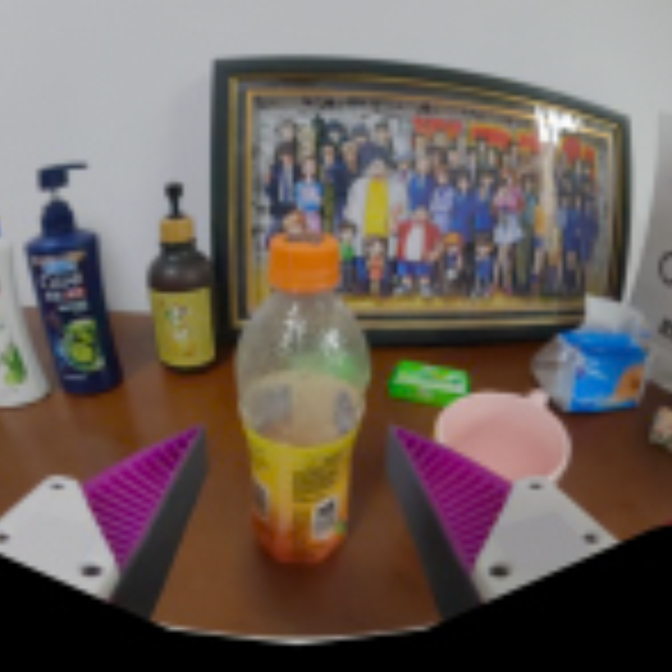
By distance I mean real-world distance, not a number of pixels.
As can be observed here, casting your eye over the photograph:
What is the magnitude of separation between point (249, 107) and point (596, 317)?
45.9cm

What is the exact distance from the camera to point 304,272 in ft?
0.525

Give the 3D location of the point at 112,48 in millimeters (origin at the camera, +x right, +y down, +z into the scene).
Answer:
(-310, -395, 382)

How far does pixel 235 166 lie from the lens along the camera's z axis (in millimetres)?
417

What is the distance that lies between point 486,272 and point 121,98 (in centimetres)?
55.6

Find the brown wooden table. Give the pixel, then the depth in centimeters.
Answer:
[61, 459], 28.9 centimeters

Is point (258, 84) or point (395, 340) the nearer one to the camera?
point (258, 84)

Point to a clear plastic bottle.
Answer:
[304,413]

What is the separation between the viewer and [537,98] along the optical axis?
414 mm

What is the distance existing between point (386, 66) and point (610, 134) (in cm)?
37.6

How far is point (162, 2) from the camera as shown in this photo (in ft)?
1.192

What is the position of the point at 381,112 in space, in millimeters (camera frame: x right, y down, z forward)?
(61, -268, 429)

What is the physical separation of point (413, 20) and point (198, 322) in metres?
0.495

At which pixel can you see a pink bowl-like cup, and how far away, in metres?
(505, 441), 0.271 metres

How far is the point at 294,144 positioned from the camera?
42.9cm

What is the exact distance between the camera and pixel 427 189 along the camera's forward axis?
1.500ft

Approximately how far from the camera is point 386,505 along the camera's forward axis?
29.3cm

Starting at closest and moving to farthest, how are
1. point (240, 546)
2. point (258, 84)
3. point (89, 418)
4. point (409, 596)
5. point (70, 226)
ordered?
point (409, 596) < point (240, 546) < point (70, 226) < point (89, 418) < point (258, 84)

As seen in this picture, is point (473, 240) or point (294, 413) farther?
point (473, 240)

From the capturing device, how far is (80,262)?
0.311 meters
